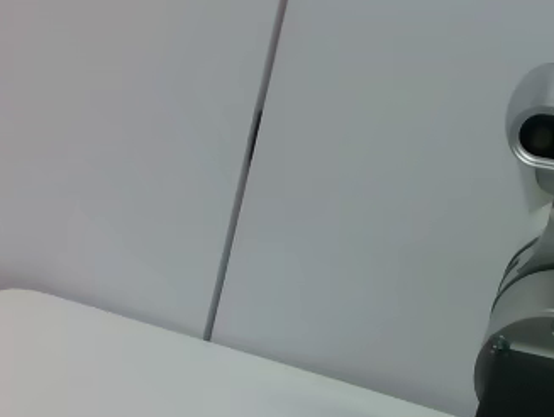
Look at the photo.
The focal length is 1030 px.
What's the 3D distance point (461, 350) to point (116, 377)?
280 millimeters
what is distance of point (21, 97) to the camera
888 millimeters
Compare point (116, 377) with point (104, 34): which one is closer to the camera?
Point (116, 377)
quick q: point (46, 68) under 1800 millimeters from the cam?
Yes
